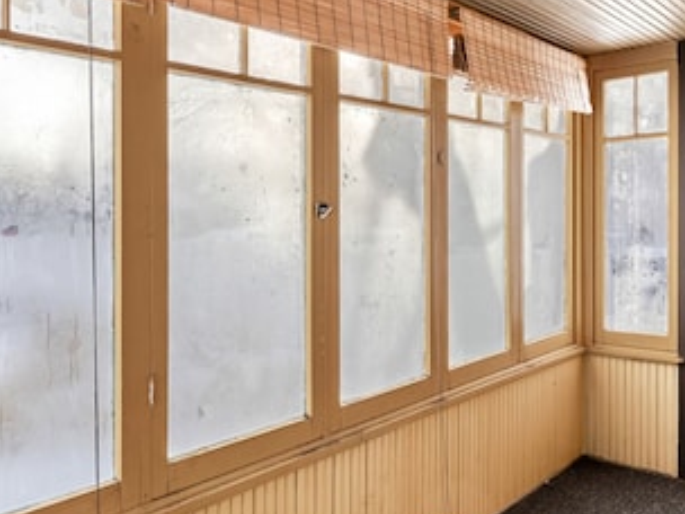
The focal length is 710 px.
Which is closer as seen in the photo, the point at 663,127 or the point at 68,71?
the point at 68,71

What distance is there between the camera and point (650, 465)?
4139 mm

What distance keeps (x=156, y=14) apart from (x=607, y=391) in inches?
137

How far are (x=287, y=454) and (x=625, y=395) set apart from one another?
2578 millimetres

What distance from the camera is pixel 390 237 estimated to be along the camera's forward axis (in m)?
2.93

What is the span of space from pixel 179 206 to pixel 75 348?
0.50 metres

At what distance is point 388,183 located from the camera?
9.55 feet

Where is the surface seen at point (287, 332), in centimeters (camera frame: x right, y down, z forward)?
(-19, 26, 251)

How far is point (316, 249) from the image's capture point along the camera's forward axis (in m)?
2.57

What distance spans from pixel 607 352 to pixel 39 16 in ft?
11.9

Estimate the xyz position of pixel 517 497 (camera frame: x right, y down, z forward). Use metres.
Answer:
(0.92, 1.25, 3.75)

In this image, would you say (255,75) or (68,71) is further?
(255,75)

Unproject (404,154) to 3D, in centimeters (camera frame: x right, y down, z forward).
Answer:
(27, -44, 298)

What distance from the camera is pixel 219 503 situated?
2253 millimetres

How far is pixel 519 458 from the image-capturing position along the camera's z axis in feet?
12.4

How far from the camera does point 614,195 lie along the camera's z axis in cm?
420

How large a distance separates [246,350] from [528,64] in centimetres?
216

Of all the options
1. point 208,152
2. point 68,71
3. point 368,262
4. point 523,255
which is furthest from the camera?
point 523,255

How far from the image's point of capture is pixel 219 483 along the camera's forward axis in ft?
7.35

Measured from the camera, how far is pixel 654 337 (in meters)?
4.09

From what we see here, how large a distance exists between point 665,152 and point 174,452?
3.23 meters

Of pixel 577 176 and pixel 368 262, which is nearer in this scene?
pixel 368 262

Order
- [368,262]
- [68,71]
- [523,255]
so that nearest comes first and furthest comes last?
[68,71] → [368,262] → [523,255]
